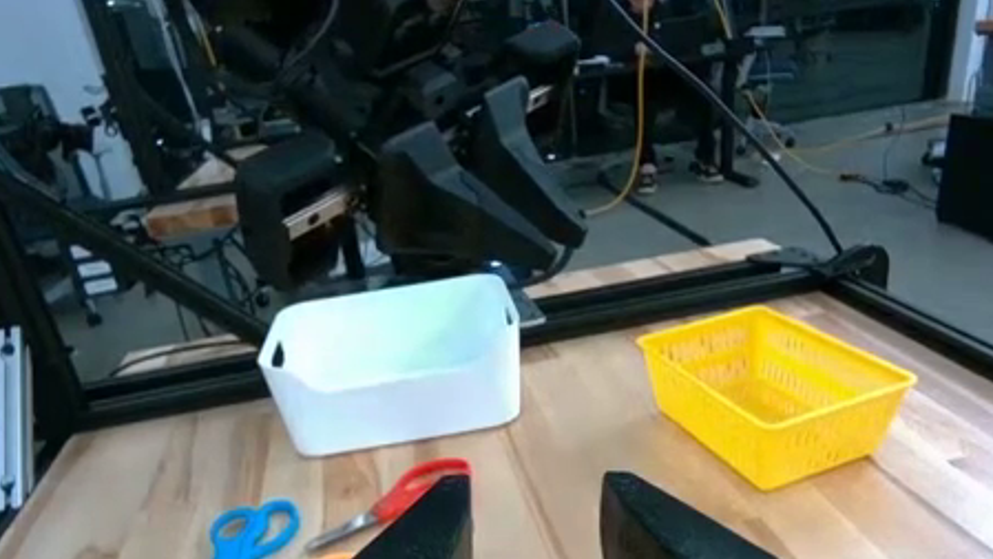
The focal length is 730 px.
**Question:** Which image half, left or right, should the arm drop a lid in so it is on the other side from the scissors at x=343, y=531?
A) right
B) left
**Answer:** A) right

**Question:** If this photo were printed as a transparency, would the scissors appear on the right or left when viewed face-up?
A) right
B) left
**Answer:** B) left

